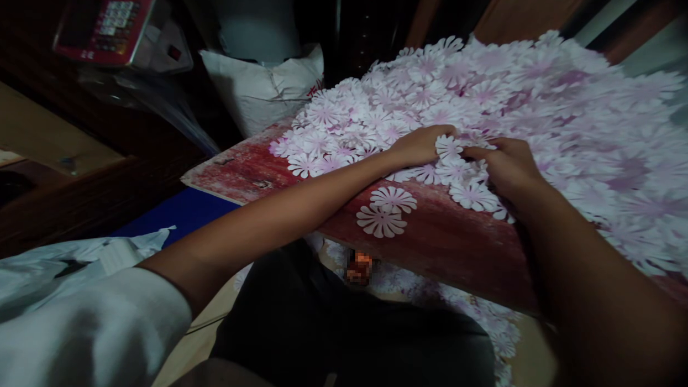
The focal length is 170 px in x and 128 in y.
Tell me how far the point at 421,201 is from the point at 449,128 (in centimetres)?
15.9

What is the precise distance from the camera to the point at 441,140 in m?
0.246

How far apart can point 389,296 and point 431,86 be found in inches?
27.60

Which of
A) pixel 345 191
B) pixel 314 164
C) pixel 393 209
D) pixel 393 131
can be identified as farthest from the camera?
pixel 393 131

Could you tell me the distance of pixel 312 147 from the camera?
0.872ft

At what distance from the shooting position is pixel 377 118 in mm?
320

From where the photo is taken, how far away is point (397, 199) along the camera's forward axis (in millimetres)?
238

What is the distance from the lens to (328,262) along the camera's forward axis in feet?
1.953

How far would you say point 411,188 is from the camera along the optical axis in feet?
0.850

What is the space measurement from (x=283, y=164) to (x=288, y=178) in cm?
4.1

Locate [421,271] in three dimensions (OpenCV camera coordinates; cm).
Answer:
(7.8, 10.5, 17.9)

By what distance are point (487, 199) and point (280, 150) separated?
1.050 feet

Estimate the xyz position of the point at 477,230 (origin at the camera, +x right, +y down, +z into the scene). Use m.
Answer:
(0.161, 0.059, 0.218)

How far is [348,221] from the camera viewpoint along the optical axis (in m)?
0.209

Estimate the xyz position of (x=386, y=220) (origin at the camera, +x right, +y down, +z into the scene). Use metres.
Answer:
(0.050, 0.043, 0.209)

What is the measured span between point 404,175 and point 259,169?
8.84 inches

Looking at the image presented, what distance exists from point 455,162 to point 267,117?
474 millimetres

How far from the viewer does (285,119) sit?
0.382 metres

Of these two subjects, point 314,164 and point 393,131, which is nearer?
point 314,164

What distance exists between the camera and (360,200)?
23.5cm

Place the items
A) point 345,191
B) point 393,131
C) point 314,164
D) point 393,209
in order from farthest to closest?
point 393,131 → point 314,164 → point 393,209 → point 345,191

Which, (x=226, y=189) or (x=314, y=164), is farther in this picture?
(x=314, y=164)

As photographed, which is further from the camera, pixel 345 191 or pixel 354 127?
pixel 354 127
